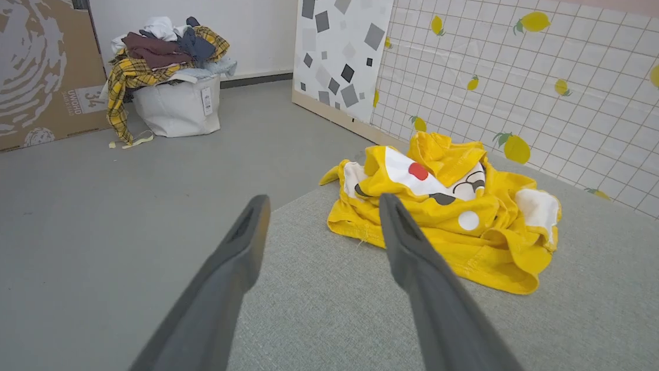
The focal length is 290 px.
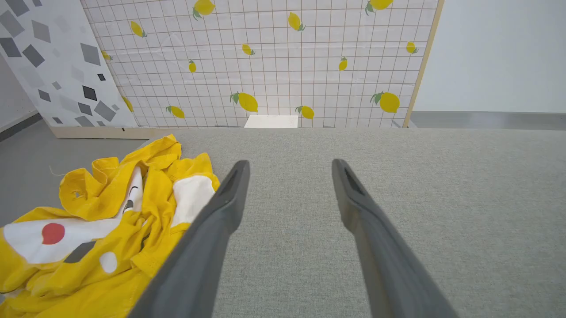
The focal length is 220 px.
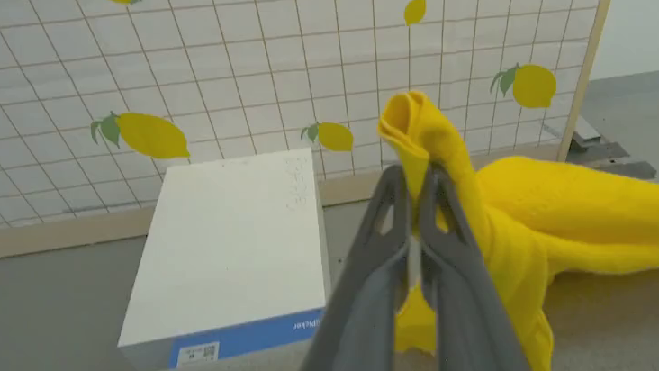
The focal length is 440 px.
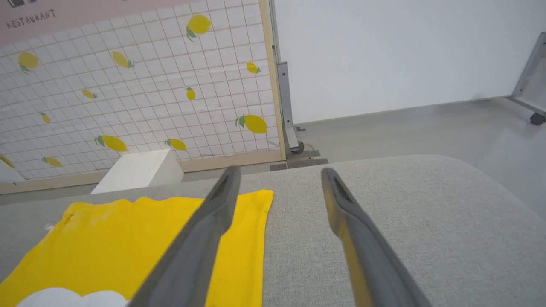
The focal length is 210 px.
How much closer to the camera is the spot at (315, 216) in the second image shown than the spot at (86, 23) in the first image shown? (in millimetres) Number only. 715
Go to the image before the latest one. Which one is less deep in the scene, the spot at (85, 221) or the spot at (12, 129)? spot at (12, 129)
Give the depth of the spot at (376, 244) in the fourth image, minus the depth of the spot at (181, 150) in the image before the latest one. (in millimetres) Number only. -632
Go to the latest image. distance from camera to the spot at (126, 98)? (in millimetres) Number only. 747
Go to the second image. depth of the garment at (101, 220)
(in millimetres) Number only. 217
